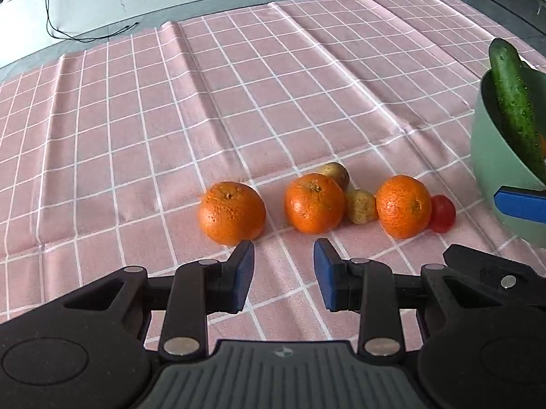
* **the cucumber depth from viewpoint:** 246 mm
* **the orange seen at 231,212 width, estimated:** 47 mm
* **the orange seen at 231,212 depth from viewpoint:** 222 mm
